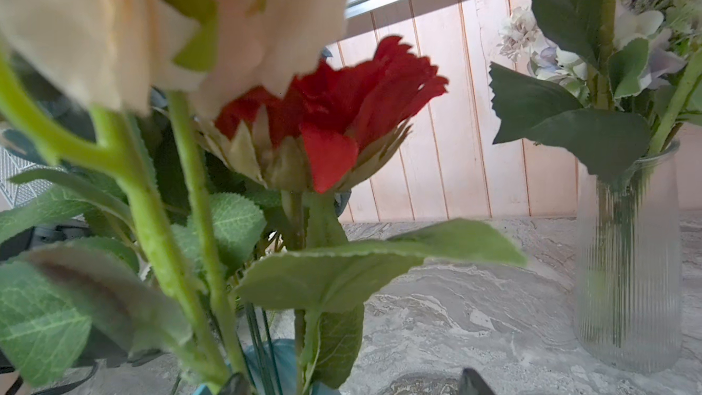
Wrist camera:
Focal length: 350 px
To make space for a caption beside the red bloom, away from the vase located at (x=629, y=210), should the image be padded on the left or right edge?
Left.

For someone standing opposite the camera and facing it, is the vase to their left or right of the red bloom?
Left.

